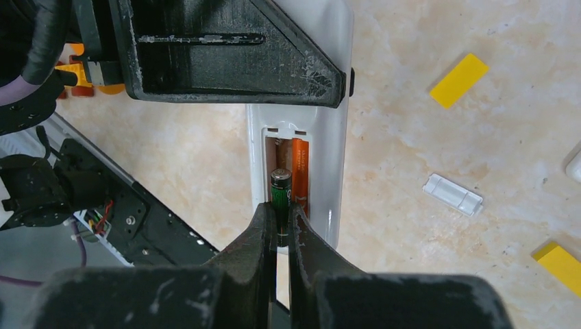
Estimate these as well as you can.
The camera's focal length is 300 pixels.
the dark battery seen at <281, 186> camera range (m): 0.129
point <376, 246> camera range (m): 0.350
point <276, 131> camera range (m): 0.137
